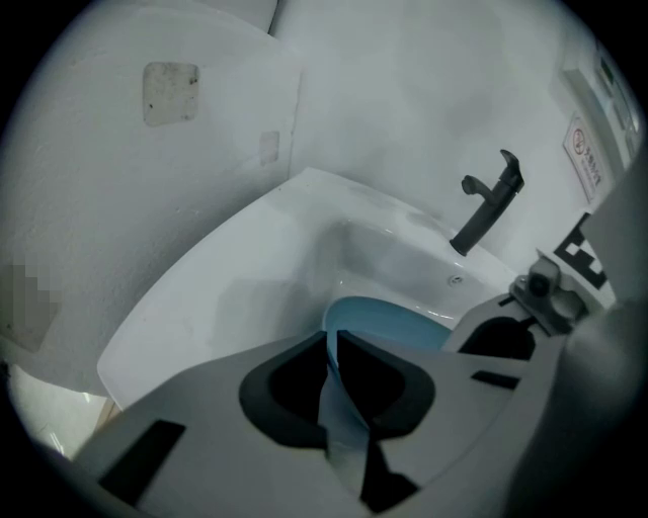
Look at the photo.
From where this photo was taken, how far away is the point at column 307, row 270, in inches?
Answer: About 6.2 inches
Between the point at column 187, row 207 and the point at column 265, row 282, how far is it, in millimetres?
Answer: About 136 millimetres
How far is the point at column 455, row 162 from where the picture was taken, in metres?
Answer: About 0.218 metres
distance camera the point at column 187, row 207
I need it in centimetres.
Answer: About 13.6 centimetres
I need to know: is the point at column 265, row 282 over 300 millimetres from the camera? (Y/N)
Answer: N
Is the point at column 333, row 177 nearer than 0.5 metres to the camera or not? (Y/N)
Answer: Y
